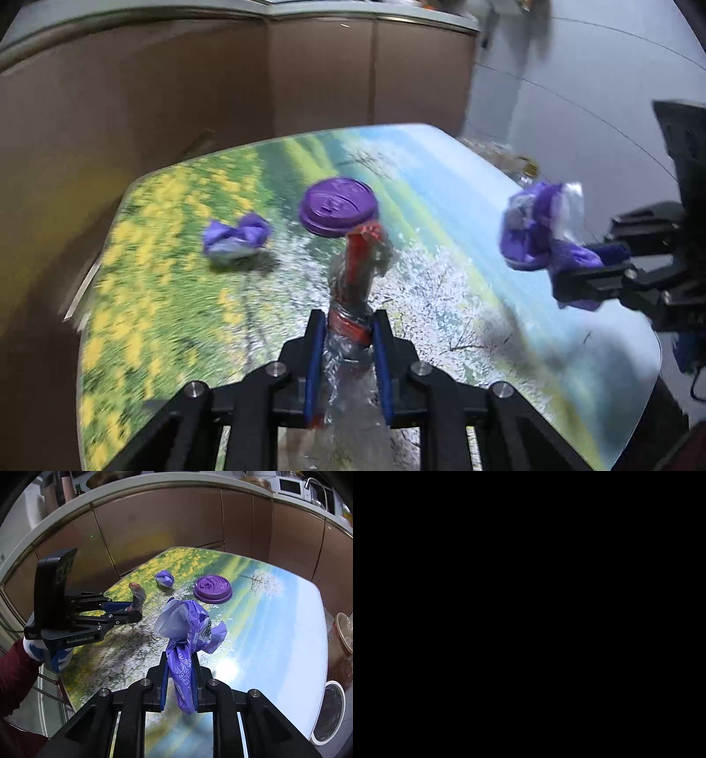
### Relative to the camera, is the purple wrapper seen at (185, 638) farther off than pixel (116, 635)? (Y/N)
N.

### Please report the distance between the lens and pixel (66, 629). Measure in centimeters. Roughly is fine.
12 centimeters.

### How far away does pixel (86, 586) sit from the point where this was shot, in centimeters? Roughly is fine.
44 centimeters.

